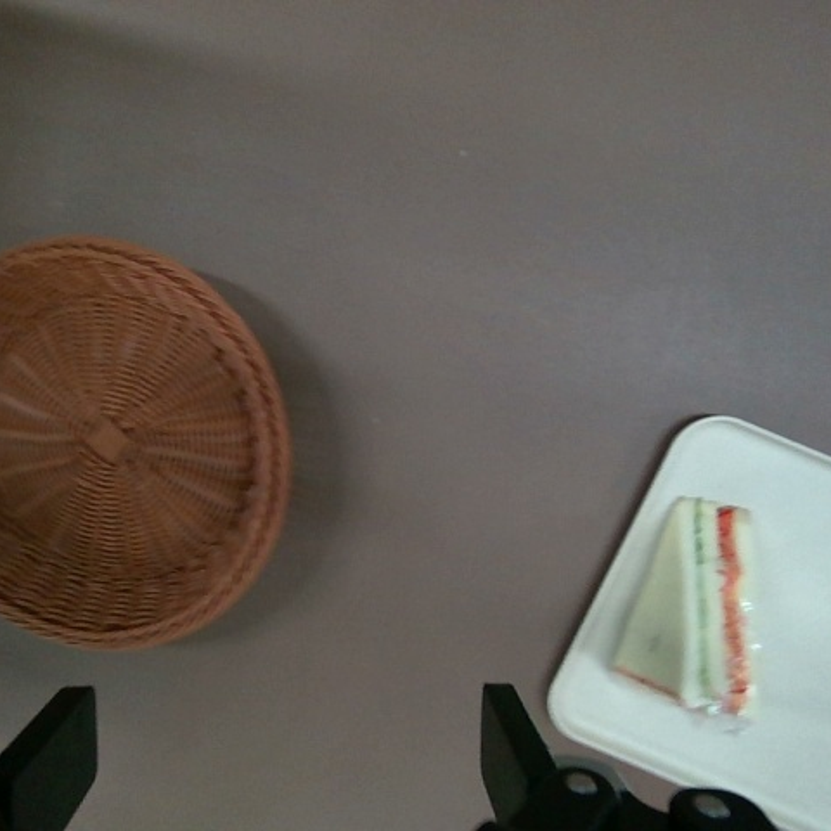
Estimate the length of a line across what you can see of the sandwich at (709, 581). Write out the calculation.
True span ≈ 14.7 cm
Edges: (676, 700), (731, 507)
Span in pixels = sqrt((731 - 676)^2 + (700 - 507)^2) = 201 px
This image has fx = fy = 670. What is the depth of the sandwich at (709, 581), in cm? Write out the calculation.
Distance from the camera = focal length * true span / span in pixels = 670 * 14.7 / 201 = 49.0 cm
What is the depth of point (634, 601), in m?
0.488
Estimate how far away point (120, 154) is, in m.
0.496
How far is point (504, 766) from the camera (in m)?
0.125
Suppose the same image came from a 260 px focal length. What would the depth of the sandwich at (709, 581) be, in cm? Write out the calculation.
Distance from the camera = focal length * true span / span in pixels = 260 * 14.7 / 201 = 19.0 cm
